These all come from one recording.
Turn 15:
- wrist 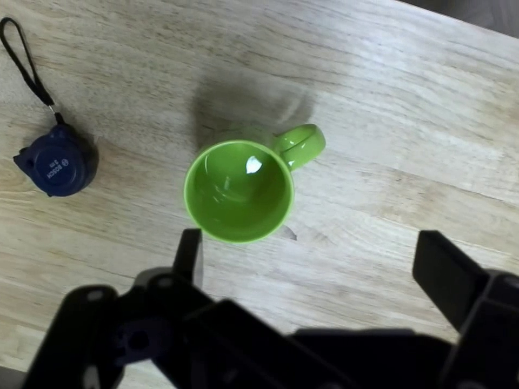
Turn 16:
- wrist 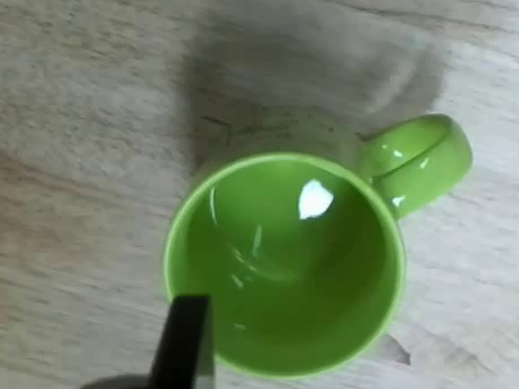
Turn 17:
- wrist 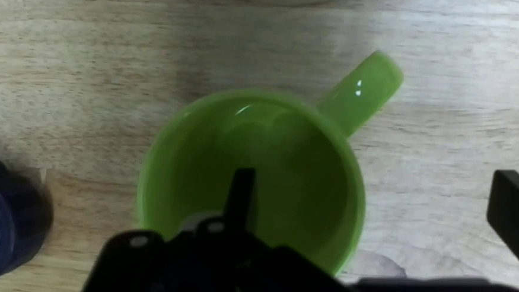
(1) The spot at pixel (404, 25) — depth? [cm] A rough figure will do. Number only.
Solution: 23
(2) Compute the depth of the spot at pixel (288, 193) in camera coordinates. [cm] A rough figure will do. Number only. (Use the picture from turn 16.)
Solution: 37
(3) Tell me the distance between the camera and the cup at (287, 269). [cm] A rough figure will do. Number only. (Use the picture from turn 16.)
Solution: 38
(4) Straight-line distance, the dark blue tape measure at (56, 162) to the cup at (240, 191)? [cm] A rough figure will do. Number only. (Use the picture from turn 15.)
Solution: 17
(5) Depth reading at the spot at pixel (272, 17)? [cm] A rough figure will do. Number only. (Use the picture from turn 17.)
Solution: 25
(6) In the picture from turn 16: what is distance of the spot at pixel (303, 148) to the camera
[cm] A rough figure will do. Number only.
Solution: 29
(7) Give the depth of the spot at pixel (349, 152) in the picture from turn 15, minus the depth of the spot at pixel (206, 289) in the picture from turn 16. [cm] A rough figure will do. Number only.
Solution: 7
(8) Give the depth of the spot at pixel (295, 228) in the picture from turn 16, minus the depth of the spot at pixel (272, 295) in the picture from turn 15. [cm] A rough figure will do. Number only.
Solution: -7
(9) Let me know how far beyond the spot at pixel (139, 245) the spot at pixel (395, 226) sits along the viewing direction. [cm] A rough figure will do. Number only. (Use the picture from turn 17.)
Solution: 14
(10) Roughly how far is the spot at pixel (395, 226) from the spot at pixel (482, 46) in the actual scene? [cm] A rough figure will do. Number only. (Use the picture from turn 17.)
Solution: 11
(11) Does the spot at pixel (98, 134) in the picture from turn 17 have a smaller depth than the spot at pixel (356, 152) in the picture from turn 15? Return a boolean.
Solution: true
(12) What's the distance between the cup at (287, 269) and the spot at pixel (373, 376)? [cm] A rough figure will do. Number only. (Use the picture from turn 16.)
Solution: 8
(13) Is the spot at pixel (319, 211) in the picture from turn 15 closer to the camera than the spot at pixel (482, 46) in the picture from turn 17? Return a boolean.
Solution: false
